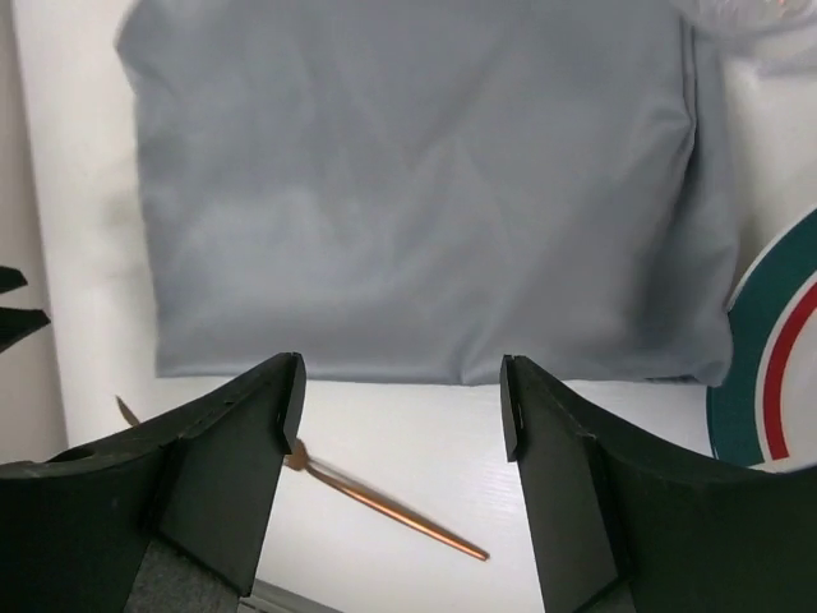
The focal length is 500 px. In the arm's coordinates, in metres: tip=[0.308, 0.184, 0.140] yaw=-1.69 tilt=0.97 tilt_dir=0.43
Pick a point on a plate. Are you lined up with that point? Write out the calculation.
Plate: at (772, 370)
Spot straight below the gripper: (558, 325)
Gap right in the picture ≈ 0.087 m
Gap up in the picture ≈ -0.011 m
Picture right, in the arm's axes = (cos(yaw), sin(yaw)) = (cos(-1.69), sin(-1.69)) = (-0.119, -0.993)
Picture up, in the arm's axes = (-sin(yaw), cos(yaw)) = (0.993, -0.119)
Move = gap right × picture right + gap up × picture up = 0.087 × (-0.119, -0.993) + (-0.011) × (0.993, -0.119) = (-0.021, -0.085) m
Target = tip + move = (0.308, 0.184) + (-0.021, -0.085) = (0.287, 0.099) m
Length of the move = √((-0.021)² + (-0.085)²) = 0.088 m
Lined up (within 0.02 m)? 0.088 ≥ 0.02, so no
